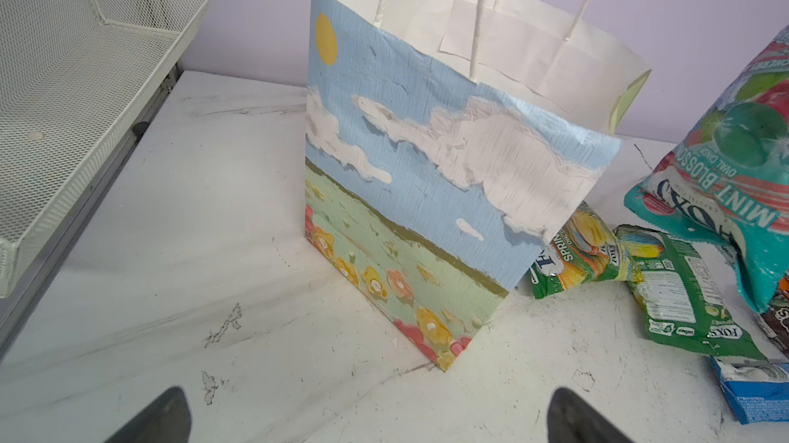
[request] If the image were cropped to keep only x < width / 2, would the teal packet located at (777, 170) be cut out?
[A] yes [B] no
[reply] A
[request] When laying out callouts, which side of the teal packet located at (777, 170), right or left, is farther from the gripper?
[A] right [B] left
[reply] A
